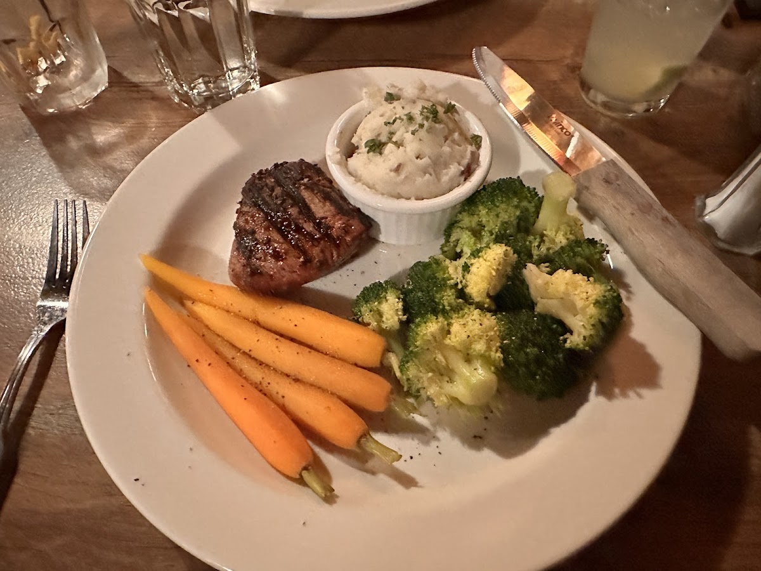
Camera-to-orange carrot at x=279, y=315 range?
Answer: 37.0 cm
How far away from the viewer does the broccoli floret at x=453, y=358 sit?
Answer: 34.9 cm
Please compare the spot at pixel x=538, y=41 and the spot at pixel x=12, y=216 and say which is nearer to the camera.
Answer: the spot at pixel x=12, y=216
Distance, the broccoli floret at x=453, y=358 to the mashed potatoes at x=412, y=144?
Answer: 10.3 cm
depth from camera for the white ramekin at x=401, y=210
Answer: 37.2 cm
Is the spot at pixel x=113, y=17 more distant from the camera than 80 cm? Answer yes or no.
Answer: no
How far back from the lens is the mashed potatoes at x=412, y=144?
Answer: 37.1 cm
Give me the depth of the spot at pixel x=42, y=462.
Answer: 34.3 cm
